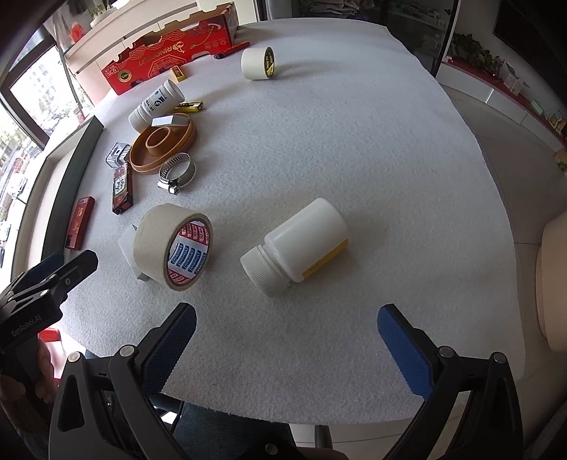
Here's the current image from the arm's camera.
Prompt: To grasp the toppled white bottle at pixel (297, 247), what opening width is needed? Reply in plain English.
Response: The width of the toppled white bottle at pixel (297, 247) is 3.4 centimeters.

Prompt: How long would the toppled white bottle at pixel (297, 247) be if I held it up to a ruler? Reply in plain English.
Response: From one end to the other, the toppled white bottle at pixel (297, 247) is roughly 6.3 centimeters.

Prompt: How far is the white felt table at pixel (354, 141) from the toppled white bottle at pixel (297, 247)? Reply in plain English.
Response: The Euclidean distance from the white felt table at pixel (354, 141) to the toppled white bottle at pixel (297, 247) measures 13.1 centimeters.

Prompt: How far does the white felt table at pixel (354, 141) lie from the point of view of this shot? Reply in plain English.
Response: The distance from the camera to the white felt table at pixel (354, 141) comes out to 18.3 centimeters.

